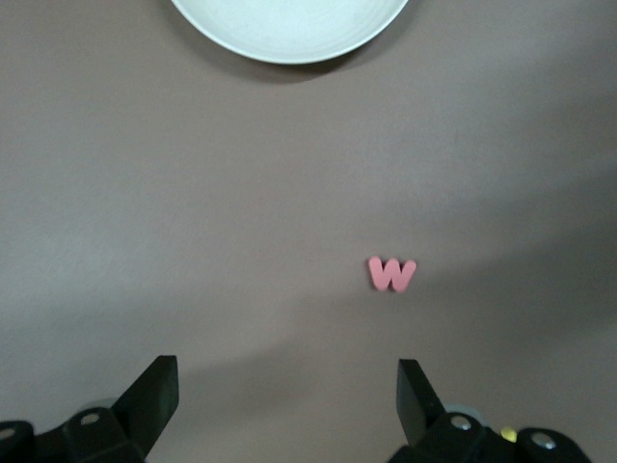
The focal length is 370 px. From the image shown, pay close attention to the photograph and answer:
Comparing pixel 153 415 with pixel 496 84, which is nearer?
pixel 153 415

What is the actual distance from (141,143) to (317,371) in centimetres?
22.2

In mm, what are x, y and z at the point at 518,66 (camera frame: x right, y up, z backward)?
(166, 136, -297)

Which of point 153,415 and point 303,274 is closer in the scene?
point 153,415

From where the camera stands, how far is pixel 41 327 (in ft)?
0.921

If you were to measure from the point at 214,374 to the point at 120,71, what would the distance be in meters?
0.243

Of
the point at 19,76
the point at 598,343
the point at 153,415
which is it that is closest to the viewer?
the point at 153,415

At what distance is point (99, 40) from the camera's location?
28.2 centimetres

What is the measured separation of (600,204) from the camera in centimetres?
30.0

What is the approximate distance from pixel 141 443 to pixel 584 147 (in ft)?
1.172

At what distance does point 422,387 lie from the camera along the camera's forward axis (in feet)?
0.408

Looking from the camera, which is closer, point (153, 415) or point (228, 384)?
point (153, 415)

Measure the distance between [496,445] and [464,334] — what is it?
0.207 meters

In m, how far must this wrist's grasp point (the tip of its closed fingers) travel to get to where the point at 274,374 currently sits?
0.134

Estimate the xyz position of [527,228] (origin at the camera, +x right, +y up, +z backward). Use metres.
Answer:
(0.173, 0.006, -0.298)

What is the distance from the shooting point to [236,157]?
28.7cm

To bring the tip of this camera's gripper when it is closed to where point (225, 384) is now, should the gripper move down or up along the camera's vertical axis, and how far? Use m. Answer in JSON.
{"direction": "down", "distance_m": 0.053}

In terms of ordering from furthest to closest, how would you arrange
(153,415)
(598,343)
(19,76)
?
1. (598,343)
2. (19,76)
3. (153,415)

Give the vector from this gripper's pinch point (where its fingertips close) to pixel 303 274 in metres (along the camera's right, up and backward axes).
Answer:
(0.004, 0.032, -0.125)

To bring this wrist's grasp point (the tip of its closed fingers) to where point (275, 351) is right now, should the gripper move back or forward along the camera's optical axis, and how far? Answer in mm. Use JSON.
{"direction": "forward", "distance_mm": 125}

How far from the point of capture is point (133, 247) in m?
0.283

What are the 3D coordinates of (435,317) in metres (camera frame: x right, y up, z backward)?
(0.098, -0.065, -0.294)

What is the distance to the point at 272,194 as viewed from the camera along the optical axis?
288mm

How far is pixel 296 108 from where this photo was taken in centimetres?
28.9

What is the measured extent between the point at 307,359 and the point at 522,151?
237 millimetres

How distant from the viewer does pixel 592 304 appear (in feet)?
0.986

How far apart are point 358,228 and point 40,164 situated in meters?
0.247
